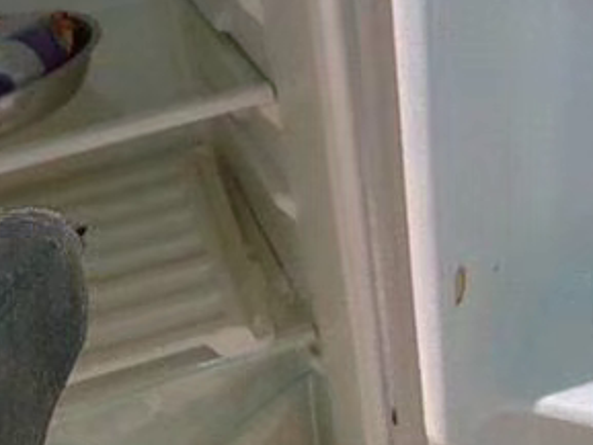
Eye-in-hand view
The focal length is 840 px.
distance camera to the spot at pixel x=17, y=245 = 8.3 cm
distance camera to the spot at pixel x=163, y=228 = 66.1 cm
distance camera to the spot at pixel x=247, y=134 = 58.8 cm
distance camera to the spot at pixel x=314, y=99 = 41.2 cm
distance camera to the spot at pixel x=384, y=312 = 43.2 cm
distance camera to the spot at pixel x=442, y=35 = 23.3 cm
